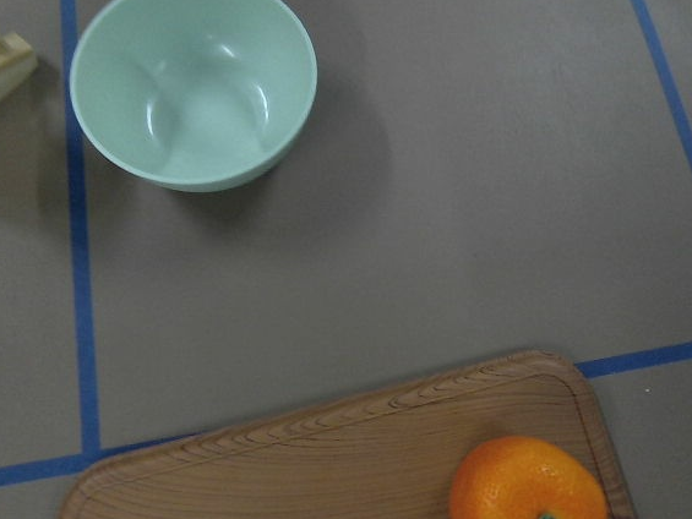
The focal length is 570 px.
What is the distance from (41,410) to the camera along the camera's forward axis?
32.4cm

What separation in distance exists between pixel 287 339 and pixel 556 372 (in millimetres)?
160

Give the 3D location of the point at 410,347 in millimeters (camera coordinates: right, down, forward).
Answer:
(39, 53, 340)

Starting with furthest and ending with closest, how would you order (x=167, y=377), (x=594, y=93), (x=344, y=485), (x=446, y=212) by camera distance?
1. (x=594, y=93)
2. (x=446, y=212)
3. (x=167, y=377)
4. (x=344, y=485)

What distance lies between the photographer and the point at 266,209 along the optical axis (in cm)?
36.2

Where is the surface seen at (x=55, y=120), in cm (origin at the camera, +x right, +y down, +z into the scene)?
(-18.8, -9.0, 37.4)

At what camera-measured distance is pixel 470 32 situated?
403mm

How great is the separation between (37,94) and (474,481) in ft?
1.175

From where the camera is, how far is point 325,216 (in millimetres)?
362

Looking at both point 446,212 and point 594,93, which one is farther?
point 594,93

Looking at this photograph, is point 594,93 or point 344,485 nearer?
point 344,485

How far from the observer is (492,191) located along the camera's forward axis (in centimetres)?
36.9

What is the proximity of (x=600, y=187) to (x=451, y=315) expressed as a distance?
13.4 centimetres

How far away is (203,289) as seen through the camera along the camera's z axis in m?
0.347

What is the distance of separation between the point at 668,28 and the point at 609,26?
4.4cm

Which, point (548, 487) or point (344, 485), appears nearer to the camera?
point (548, 487)

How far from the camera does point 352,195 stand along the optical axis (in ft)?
1.201

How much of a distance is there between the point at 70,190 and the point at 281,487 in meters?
0.223

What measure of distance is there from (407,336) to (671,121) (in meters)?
0.238

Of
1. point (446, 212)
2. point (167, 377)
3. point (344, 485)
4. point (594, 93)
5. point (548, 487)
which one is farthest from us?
point (594, 93)

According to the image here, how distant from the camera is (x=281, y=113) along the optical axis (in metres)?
0.356

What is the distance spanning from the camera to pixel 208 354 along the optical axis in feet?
1.101

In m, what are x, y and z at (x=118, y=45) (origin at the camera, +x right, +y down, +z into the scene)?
(-0.134, -0.125, 0.340)
